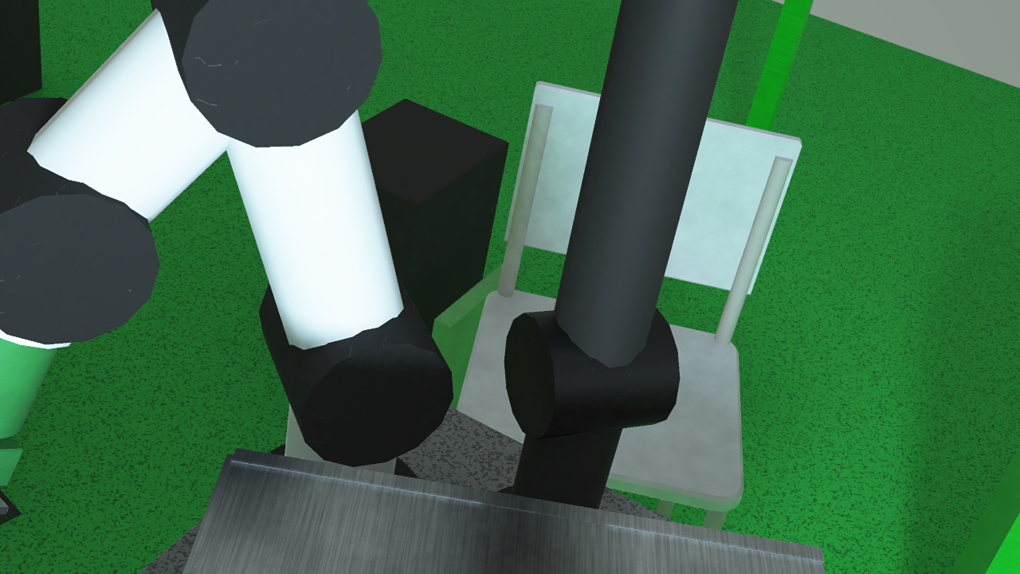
Operator: Which is farther out, point (20, 293) or point (581, 485)?
a) point (20, 293) b) point (581, 485)
Robot: b
Operator: I need to know if point (659, 8) is closer than 450 millimetres to the camera.
a) Yes b) No
Robot: b
Operator: Depth estimate for point (853, 142), please.
a) 3983 millimetres b) 2800 millimetres c) 8059 millimetres d) 5666 millimetres
Robot: a
Operator: How far into the scene is point (58, 149), counting from the camera?
a) 5333 millimetres b) 1401 millimetres c) 718 millimetres d) 2734 millimetres
Robot: c
